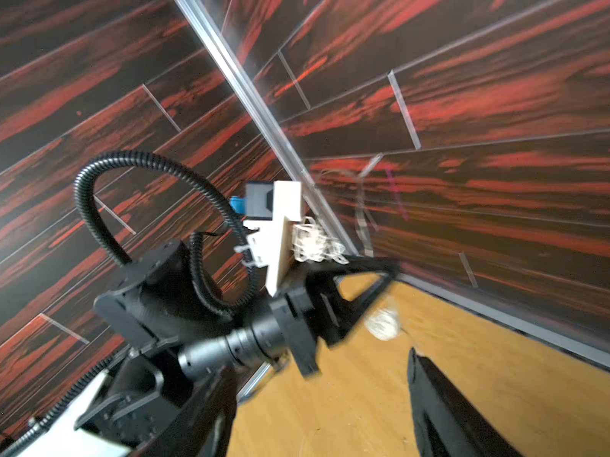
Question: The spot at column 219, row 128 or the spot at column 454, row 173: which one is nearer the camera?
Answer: the spot at column 454, row 173

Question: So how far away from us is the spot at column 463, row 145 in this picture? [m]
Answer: 0.332 m

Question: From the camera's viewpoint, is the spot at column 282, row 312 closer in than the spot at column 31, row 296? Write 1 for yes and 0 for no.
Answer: 1

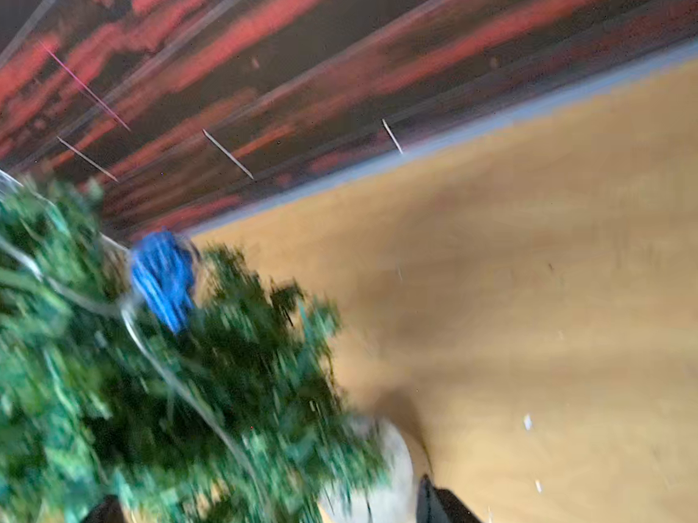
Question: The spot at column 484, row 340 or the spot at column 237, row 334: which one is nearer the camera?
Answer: the spot at column 237, row 334

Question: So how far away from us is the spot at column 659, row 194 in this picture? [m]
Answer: 0.408 m

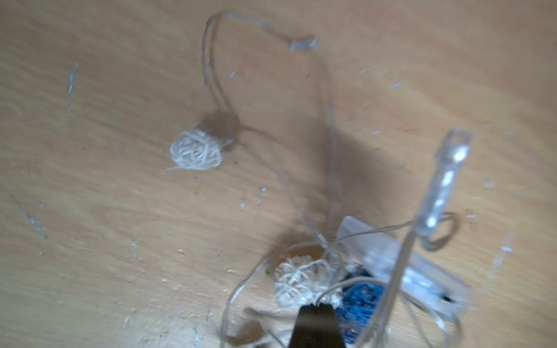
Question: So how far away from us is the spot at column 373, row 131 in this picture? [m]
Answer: 0.190 m

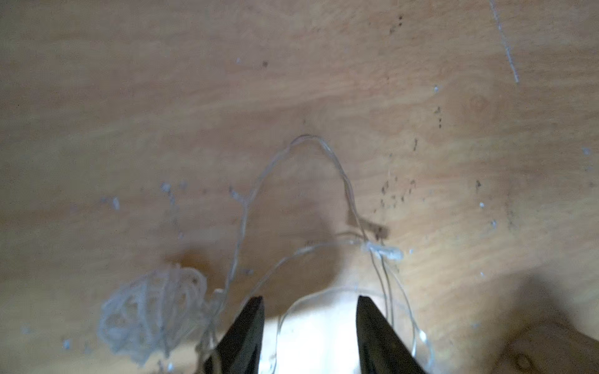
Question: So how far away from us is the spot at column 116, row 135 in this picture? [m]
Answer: 0.088 m

